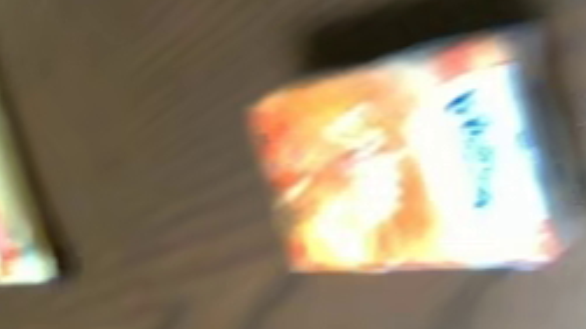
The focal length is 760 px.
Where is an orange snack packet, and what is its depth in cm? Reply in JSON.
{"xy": [407, 148], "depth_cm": 18.2}
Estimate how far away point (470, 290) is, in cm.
21.6
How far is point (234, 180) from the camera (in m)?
0.26
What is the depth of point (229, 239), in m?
0.27
